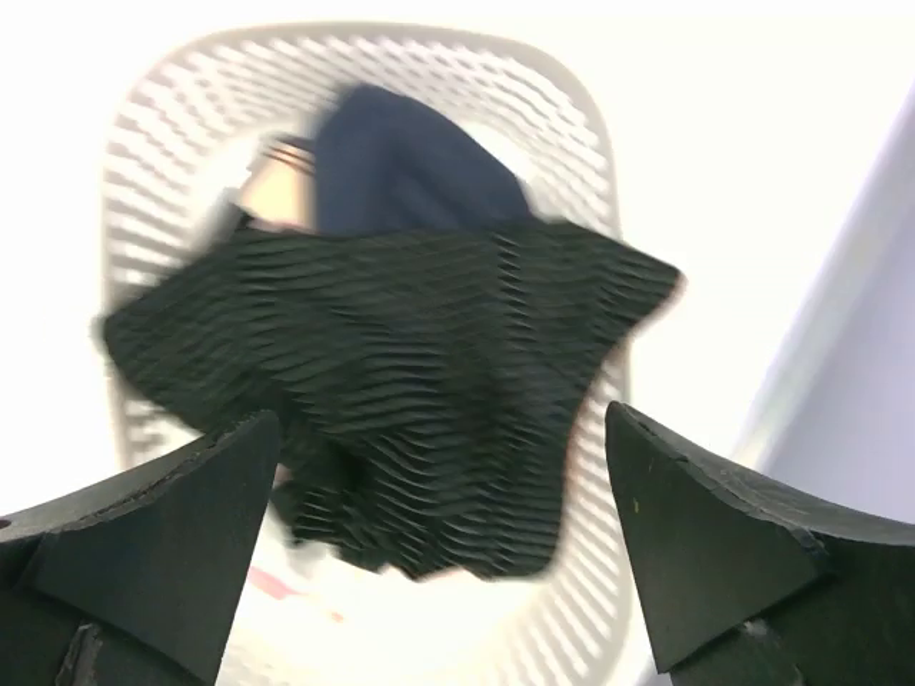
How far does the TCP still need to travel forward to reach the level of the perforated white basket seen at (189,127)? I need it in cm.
17 centimeters
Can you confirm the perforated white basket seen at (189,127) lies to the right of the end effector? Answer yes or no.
no
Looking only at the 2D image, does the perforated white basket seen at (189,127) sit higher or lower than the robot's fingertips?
higher
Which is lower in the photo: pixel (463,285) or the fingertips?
the fingertips
